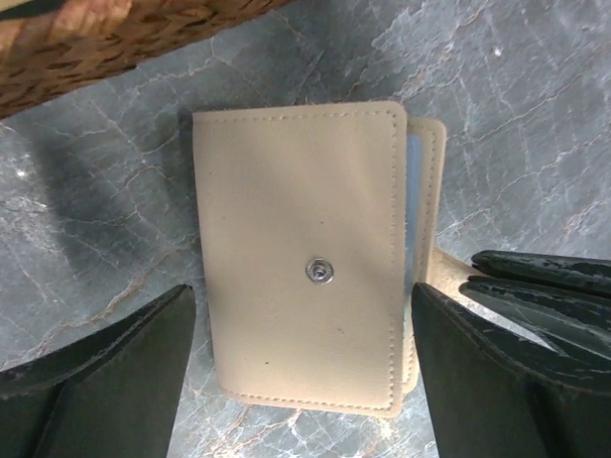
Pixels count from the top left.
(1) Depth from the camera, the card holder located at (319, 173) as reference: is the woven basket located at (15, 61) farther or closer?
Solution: closer
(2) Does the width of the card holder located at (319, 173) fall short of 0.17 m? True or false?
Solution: True.
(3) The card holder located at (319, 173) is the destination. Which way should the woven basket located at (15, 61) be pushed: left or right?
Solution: right
